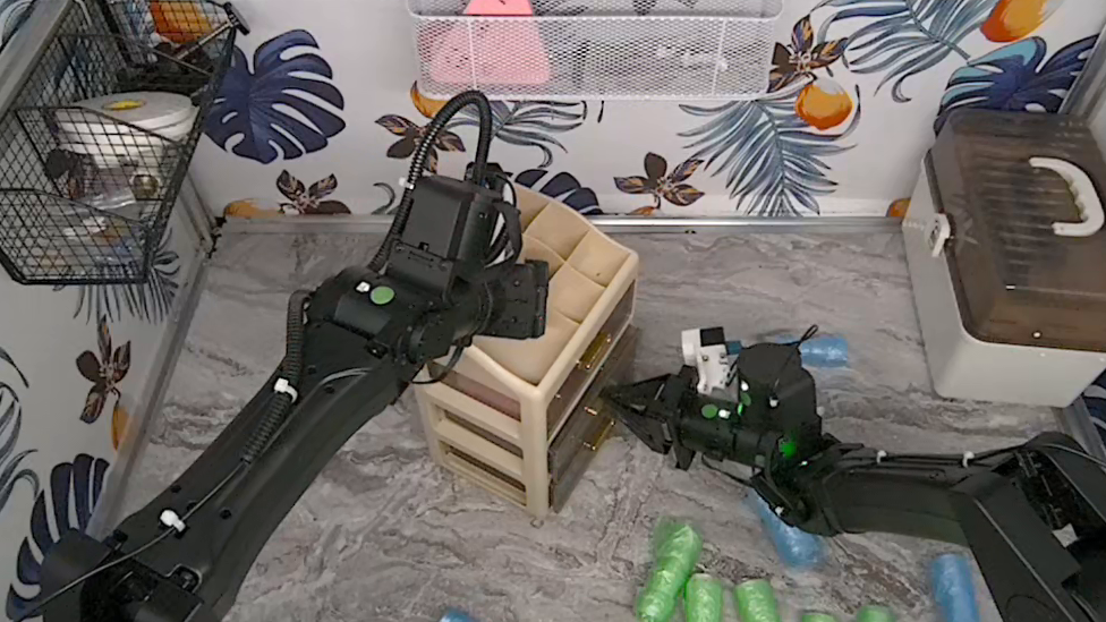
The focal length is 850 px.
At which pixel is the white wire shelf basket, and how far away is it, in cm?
(569, 26), 104.5 cm
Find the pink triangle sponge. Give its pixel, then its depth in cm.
(490, 45), 89.1 cm
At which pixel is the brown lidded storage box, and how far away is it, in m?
(1028, 243), 1.006 m
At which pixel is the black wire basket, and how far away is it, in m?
(68, 164), 0.958 m
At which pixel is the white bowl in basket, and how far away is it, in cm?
(130, 129), 80.8 cm
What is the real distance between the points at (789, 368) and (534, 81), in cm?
42.3
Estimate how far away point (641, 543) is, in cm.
93.4
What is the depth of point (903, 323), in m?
1.133
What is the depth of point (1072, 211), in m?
0.968
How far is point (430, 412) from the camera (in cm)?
89.9
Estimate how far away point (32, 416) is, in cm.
87.1
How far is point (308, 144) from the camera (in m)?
1.187
